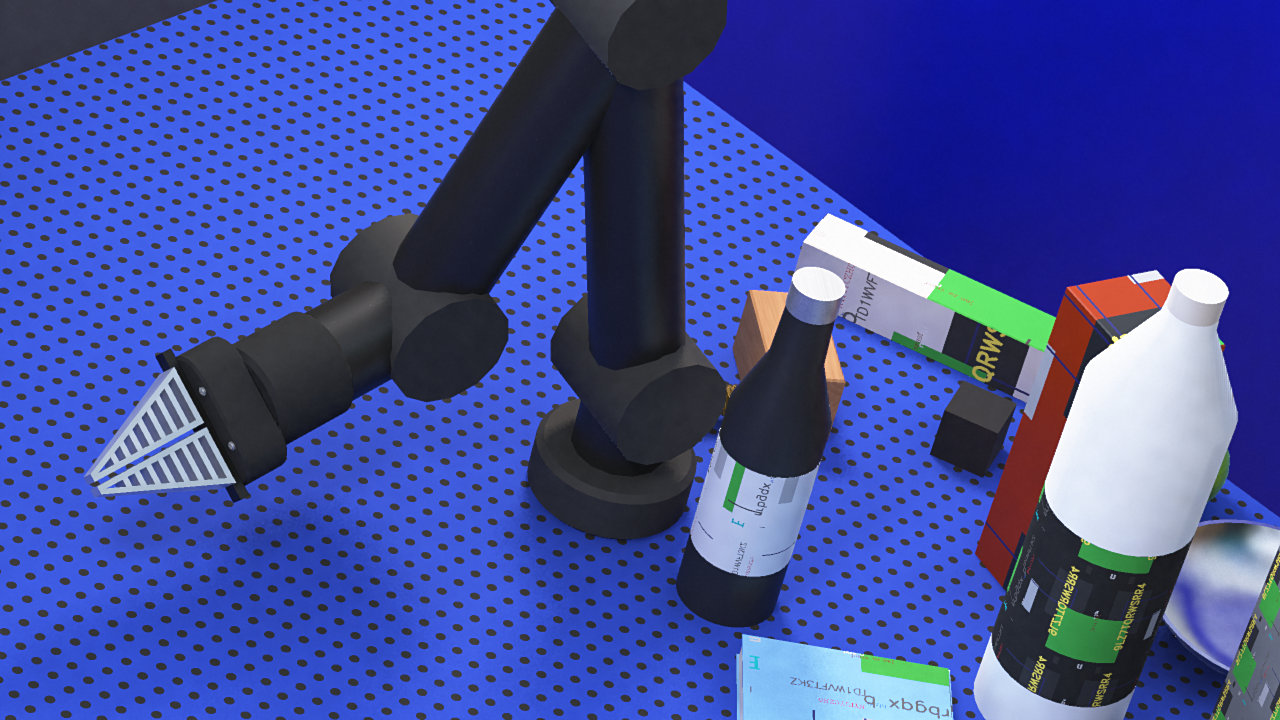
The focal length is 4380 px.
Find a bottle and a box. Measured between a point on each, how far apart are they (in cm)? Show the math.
Bottle: at (1114, 517), depth ≈ 239.7 cm
Box: at (931, 307), depth ≈ 275.6 cm
Difference in the image plane ≈ 14.2 cm
Depth difference = 275.6 - 239.7 = 35.9 cm
Total distance = √(difference in the image plane² + depth difference²) = √(14.2² + 35.9²) = 38.6 cm
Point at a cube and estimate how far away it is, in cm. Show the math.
Position in the image: (973, 429)
Opposite edges: (957, 465), (989, 392)
Span in the image = √((989 - 957)² + (465 - 392)²) = 80 px
Physical span ≈ 4.9 cm
Distance = focal length × physical span / span in the image = 4380 × 4.9 / 80 = 268.3 cm
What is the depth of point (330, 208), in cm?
276.5
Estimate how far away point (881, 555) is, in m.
2.613
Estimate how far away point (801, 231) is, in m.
2.855
